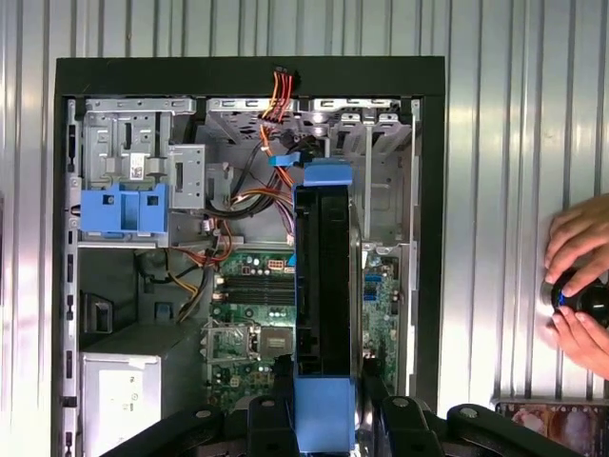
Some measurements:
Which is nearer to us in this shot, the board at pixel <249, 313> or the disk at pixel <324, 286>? disk
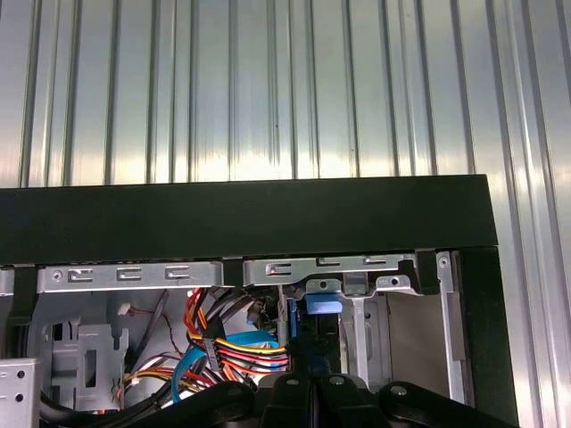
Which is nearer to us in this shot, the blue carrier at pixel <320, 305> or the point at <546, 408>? blue carrier at pixel <320, 305>
